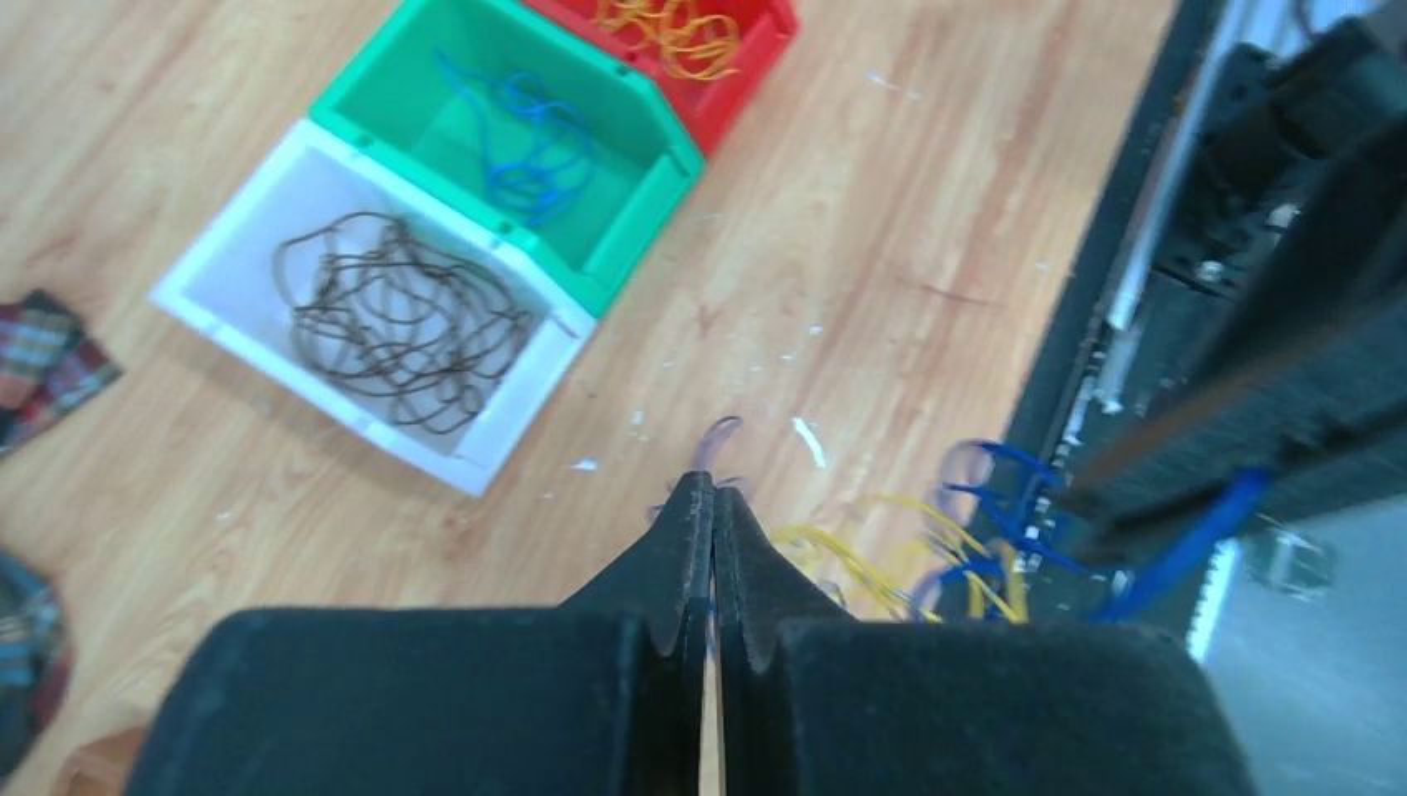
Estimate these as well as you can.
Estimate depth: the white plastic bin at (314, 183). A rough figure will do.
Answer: 39 centimetres
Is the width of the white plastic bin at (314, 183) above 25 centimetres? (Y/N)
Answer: N
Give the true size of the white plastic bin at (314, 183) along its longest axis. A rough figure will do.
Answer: 19 centimetres
